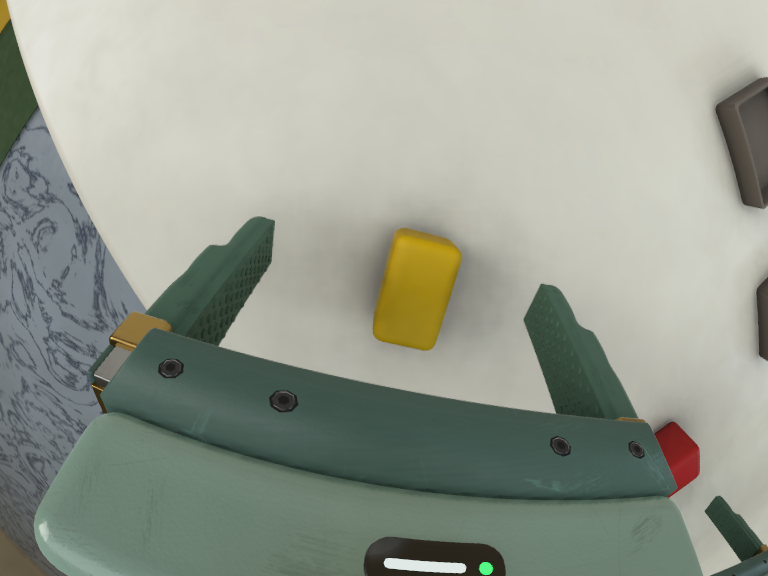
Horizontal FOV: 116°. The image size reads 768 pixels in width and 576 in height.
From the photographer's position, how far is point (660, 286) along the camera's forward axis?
190 mm

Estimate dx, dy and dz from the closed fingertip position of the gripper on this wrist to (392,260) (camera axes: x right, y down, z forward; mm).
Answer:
(-6, -5, 7)

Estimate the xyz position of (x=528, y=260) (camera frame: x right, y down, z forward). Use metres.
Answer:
(0.075, -0.014, 0.187)

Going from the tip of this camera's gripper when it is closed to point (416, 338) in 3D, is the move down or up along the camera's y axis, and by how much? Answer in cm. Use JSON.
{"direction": "down", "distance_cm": 2.9}

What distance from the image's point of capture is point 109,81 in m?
0.156

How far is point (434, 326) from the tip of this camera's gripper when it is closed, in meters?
0.030

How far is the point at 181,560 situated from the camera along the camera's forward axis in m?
0.032

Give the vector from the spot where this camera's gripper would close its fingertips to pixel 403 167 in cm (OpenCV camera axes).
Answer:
(0.0, -5.1, 2.2)

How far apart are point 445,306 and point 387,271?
0.097 feet

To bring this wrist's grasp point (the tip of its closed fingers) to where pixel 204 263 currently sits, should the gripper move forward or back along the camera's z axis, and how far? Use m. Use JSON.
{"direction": "back", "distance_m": 0.046}

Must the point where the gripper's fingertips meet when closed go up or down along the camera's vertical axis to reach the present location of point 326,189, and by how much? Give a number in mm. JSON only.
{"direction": "up", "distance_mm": 41}

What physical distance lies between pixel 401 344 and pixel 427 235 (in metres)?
0.051

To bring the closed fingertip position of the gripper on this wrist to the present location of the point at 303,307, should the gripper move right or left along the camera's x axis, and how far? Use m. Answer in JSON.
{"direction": "left", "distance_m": 0.051}

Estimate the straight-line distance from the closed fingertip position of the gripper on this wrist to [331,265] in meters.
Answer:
0.051

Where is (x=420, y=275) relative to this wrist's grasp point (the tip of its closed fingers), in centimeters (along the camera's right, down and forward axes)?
(0.6, 0.1, 0.6)

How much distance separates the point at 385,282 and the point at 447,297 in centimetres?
2.7

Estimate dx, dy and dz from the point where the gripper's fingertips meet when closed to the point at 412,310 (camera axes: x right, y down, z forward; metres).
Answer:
(0.003, 0.016, 0.011)

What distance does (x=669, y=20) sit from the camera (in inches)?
5.56

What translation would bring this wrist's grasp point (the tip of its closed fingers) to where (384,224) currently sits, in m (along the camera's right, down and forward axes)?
(-0.009, -0.024, 0.030)

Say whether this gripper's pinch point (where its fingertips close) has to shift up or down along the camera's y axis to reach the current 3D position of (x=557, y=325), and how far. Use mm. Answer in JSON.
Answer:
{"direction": "down", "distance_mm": 20}
